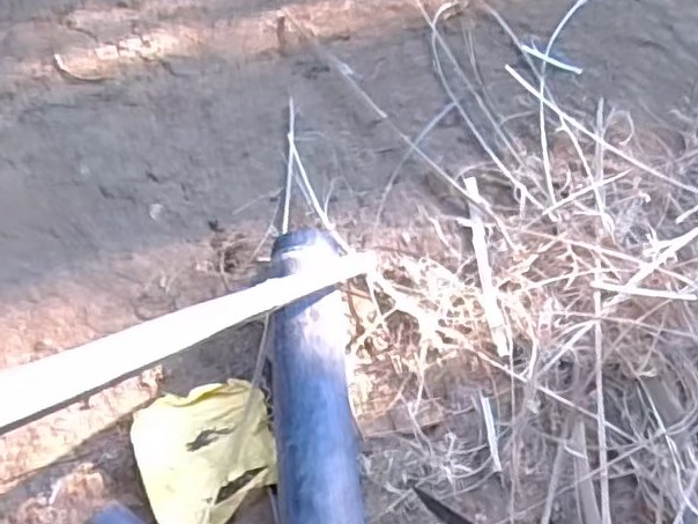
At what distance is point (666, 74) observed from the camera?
129.6 cm

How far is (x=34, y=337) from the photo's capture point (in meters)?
1.04

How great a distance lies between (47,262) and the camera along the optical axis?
3.717 feet

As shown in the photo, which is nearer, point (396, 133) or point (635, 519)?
point (635, 519)

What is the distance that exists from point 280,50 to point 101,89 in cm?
33.4

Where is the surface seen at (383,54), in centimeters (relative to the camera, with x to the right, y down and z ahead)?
(7.3, -40.0, 137.6)

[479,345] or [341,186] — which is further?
[341,186]

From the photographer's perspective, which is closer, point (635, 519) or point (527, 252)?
point (635, 519)

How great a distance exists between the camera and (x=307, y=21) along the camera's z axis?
1472mm

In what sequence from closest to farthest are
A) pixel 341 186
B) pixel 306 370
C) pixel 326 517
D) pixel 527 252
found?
pixel 326 517 → pixel 306 370 → pixel 527 252 → pixel 341 186

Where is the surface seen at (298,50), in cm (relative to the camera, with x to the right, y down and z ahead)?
(-8.9, -41.3, 141.6)

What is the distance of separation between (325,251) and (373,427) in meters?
0.24

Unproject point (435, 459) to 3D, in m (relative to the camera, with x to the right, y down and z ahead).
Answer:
(0.108, 0.242, 0.853)

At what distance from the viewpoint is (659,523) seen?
0.76m

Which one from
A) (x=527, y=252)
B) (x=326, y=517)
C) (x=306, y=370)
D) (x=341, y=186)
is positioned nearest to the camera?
(x=326, y=517)

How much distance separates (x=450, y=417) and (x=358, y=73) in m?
0.72

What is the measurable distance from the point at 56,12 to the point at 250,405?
107.1 centimetres

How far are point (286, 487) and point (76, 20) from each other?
117.4 cm

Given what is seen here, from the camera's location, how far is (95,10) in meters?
1.58

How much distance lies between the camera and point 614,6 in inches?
56.75

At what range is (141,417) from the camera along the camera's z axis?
92.5 centimetres

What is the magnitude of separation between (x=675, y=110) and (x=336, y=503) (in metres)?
0.93

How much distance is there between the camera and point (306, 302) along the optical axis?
0.91 metres
